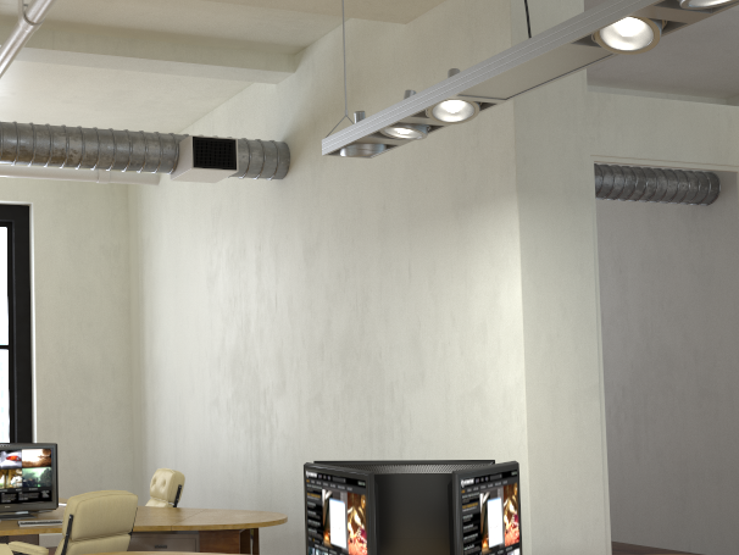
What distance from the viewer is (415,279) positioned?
7537 millimetres

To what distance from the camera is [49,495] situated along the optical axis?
7.91 meters

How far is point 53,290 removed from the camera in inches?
474

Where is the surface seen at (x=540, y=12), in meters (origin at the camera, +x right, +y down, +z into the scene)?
(0.98, -1.56, 6.93)

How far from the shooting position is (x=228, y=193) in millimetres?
10190

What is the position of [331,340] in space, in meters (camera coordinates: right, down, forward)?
(-0.30, 0.49, 8.46)

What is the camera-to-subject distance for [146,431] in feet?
39.1

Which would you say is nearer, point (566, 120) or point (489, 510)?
point (489, 510)

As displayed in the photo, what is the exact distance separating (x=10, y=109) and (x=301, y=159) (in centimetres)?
308

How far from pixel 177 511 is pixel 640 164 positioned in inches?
162

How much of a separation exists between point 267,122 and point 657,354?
16.8 feet

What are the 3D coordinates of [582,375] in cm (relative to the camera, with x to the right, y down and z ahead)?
(123, 59, 678)

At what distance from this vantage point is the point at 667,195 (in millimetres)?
11310

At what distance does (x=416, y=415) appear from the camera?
24.5 ft

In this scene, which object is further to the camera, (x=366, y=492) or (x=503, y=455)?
(x=503, y=455)

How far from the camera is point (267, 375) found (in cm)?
938

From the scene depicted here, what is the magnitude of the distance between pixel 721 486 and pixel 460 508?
25.9 feet

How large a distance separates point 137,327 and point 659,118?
268 inches

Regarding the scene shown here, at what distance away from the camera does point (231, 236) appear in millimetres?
10115

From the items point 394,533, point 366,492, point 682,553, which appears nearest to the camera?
point 366,492

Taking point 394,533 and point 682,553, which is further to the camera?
point 682,553

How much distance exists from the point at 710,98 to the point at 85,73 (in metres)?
6.07

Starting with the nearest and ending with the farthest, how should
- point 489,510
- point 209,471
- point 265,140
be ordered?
1. point 489,510
2. point 265,140
3. point 209,471
